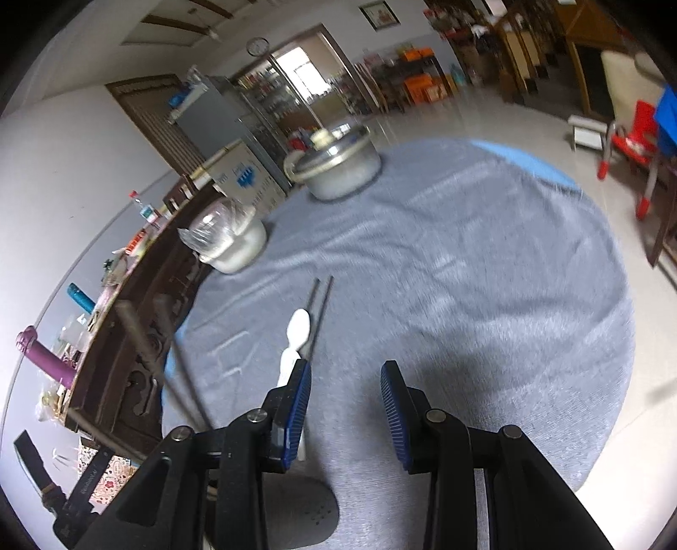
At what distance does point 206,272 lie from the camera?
759 millimetres

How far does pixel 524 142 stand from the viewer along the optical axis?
1.33m

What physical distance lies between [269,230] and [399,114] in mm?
3725

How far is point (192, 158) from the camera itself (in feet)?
7.41

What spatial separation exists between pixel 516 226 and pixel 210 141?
3.22 meters

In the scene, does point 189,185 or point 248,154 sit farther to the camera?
point 248,154

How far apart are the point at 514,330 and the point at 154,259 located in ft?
2.57

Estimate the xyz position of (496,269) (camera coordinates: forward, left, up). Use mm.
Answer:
(248, -168, 31)

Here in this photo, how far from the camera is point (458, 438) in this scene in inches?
2.37

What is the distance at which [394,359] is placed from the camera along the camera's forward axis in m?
0.25

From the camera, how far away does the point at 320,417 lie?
0.826ft

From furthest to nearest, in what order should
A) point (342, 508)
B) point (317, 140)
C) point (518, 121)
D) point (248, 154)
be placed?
point (248, 154) > point (518, 121) > point (317, 140) > point (342, 508)

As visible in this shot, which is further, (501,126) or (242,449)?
(501,126)

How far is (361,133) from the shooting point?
0.46m

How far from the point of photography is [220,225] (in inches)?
19.82

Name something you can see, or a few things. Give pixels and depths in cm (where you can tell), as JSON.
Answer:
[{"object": "grey perforated utensil holder", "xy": [295, 516]}, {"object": "grey-clothed worktop", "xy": [465, 275], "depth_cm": 26.6}]

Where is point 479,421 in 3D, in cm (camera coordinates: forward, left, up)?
(17.4, -11.1, -10.0)

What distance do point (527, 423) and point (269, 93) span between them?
200.18 inches
